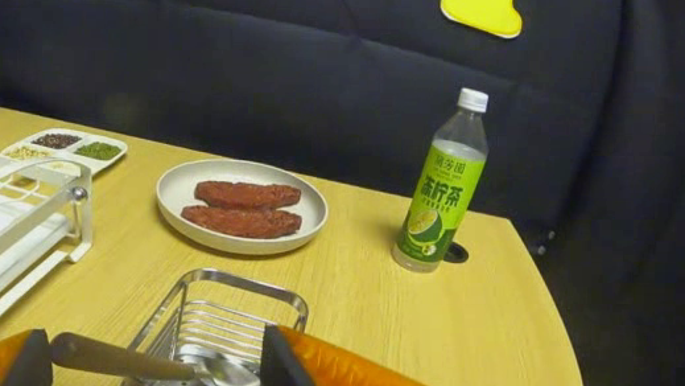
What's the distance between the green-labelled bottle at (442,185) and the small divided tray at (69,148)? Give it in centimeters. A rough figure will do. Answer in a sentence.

In the real scene, the green-labelled bottle at (442,185) and the small divided tray at (69,148) are separated by 48 cm, point to point.

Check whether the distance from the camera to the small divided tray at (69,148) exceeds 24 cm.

Yes

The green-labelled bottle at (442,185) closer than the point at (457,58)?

Yes

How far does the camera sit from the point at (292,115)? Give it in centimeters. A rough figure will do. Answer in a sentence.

The range from the camera to the point at (292,115) is 68 cm.

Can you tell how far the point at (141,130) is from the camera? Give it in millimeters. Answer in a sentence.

The camera sees the point at (141,130) at a depth of 669 mm.

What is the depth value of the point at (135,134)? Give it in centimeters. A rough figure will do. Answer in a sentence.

The point at (135,134) sits 67 cm from the camera.

